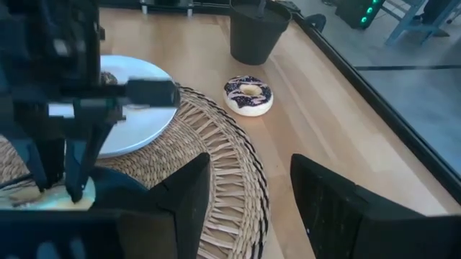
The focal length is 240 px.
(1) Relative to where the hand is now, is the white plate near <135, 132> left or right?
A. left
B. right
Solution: A
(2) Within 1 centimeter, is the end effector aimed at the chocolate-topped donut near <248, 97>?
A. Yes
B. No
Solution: B
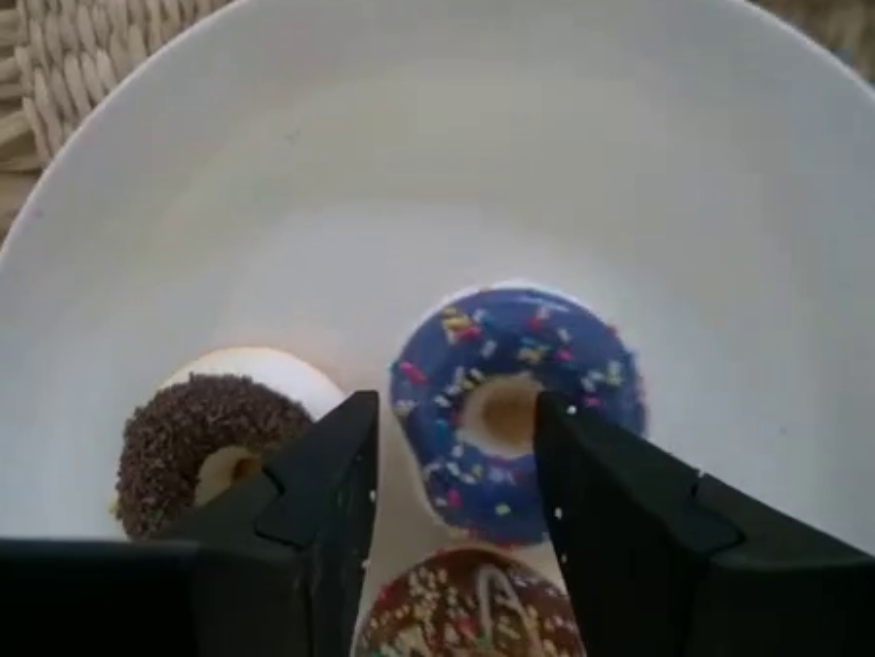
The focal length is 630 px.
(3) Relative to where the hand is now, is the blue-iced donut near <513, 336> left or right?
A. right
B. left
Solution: A
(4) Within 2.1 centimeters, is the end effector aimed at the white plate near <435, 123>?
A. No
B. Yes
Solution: A
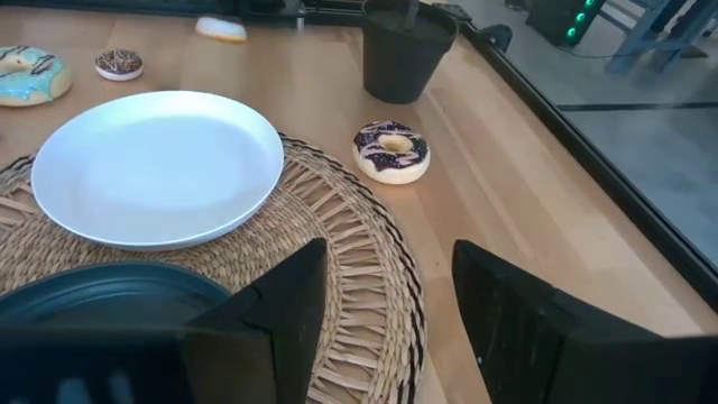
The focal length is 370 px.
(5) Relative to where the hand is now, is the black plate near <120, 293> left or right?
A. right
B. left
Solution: B
